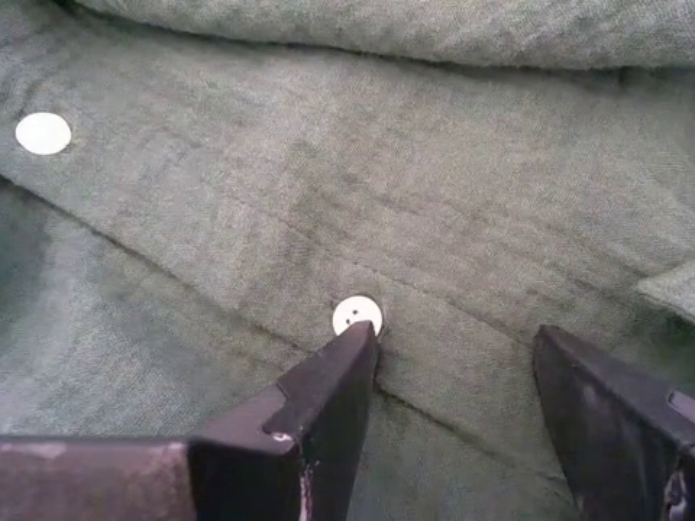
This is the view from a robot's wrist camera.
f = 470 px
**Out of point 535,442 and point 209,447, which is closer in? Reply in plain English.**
In the comparison between point 535,442 and point 209,447, the closer to the camera is point 209,447.

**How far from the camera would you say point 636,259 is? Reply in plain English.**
Point 636,259 is at a depth of 99 mm.

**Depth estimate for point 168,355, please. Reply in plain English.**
Judging by eye, point 168,355 is 113 mm from the camera.

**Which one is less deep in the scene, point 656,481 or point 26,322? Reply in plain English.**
When point 656,481 and point 26,322 are compared by distance to the camera, the closer is point 656,481.

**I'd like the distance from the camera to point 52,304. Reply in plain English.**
The distance from the camera to point 52,304 is 119 mm.

